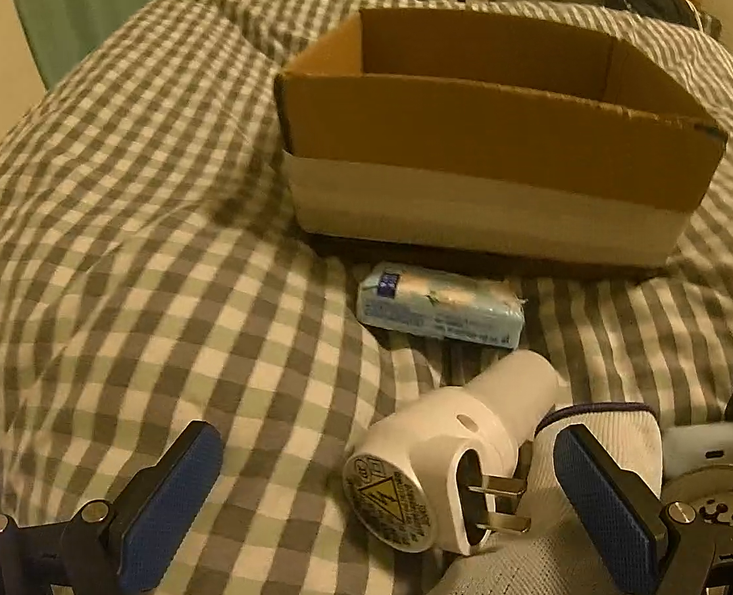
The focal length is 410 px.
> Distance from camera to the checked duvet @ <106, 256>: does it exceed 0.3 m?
nope
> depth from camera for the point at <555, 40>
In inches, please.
10.0 in
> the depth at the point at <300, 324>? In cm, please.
14.8 cm
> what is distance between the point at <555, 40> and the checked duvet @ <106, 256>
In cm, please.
34.2 cm
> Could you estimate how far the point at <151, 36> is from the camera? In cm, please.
27.8 cm
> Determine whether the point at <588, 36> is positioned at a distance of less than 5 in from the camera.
nope
